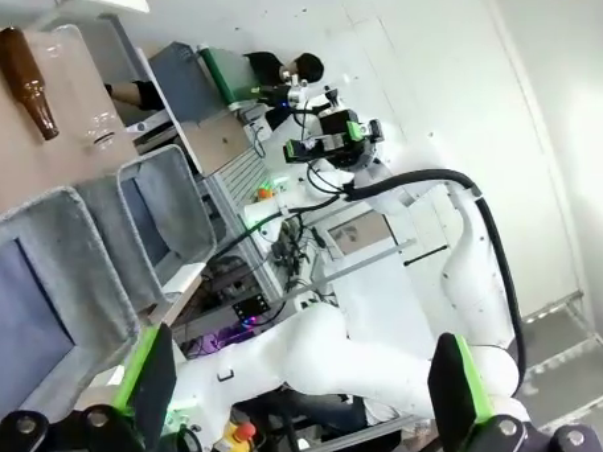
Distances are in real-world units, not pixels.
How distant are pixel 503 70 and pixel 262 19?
1.88 m

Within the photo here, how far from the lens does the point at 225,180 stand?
6.603 feet

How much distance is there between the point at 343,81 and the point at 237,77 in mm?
1456

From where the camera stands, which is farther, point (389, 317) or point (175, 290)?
point (389, 317)

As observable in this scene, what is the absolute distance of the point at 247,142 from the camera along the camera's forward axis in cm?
264.7

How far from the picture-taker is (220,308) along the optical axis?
2000mm

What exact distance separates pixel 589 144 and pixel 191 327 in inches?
105.39

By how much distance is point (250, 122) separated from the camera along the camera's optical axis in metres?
2.77

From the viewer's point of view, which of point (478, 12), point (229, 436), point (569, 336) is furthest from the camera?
point (569, 336)

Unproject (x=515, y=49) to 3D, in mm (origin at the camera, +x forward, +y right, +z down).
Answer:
(3187, 1613, -1310)

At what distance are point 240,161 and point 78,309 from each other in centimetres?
181.3

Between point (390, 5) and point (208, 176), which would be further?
point (390, 5)

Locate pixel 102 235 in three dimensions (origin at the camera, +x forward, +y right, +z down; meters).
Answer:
(0.649, -0.285, 0.014)

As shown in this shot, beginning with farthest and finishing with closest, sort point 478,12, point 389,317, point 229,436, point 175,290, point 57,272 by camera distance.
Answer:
point 478,12 → point 389,317 → point 229,436 → point 175,290 → point 57,272

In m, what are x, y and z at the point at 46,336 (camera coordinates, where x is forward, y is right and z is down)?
(0.524, -0.313, 0.138)

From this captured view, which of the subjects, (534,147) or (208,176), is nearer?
(208,176)

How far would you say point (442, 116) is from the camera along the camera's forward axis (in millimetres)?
3511

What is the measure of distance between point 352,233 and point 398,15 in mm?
1864

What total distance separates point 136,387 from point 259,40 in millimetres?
3653

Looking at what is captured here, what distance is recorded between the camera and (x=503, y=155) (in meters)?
3.54

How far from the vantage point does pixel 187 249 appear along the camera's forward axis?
0.93 m

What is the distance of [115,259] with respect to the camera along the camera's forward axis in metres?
0.66

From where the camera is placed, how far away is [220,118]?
230.0cm
